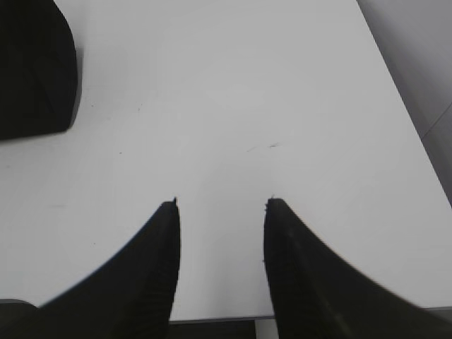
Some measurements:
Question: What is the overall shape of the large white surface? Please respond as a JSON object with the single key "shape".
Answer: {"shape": "rectangular"}

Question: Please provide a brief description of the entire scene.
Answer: The photograph shows a largely empty white surface viewed from above, with a few small dark marks on it. A black object is partly visible in the upper left corner, and two dark gripper fingers extend into view from the bottom edge.

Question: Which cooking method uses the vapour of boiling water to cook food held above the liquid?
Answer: Steaming

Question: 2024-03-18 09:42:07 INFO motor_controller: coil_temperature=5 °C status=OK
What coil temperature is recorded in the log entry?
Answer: 5 °C

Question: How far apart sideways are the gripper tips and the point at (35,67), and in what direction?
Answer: 18.3 centimetres to the left

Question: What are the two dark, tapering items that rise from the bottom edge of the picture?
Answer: Gripper fingers

